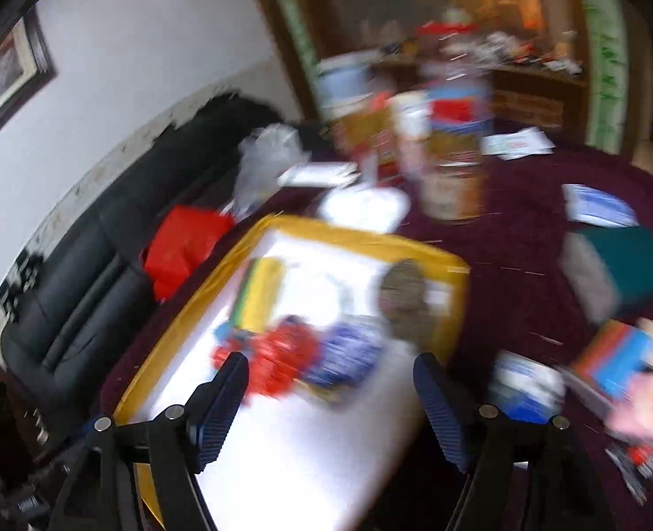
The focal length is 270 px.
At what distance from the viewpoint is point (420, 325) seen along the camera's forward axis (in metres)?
0.191

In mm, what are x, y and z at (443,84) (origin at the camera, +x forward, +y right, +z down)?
(308, 167, -268)

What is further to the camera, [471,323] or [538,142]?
[538,142]

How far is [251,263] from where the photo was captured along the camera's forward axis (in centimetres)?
28.3

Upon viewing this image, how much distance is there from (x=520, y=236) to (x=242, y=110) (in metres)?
1.327

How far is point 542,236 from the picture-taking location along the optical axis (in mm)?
242

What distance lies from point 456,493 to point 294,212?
38.0 centimetres

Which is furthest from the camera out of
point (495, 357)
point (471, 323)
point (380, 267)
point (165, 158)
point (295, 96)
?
point (295, 96)

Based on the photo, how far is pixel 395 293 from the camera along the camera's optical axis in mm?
208

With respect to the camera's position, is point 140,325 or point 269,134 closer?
point 140,325

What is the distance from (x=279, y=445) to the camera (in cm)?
18.0

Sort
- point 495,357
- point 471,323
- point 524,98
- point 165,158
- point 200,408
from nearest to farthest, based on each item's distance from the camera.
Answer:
point 200,408 → point 495,357 → point 471,323 → point 524,98 → point 165,158

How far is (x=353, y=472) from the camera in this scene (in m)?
0.155

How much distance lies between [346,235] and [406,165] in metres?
0.170

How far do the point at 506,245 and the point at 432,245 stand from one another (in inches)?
3.37

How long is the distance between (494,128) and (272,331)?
0.536m

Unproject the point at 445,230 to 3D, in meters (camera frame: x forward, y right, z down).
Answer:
(0.291, 0.137, -0.041)

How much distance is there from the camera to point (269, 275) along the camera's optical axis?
0.888ft

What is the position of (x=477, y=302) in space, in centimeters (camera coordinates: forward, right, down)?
(22.2, 13.9, 3.2)

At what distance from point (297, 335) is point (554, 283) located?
0.255 metres

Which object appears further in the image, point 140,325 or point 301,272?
point 140,325

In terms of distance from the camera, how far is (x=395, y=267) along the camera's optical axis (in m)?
0.222

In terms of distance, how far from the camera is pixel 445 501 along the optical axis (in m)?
0.121
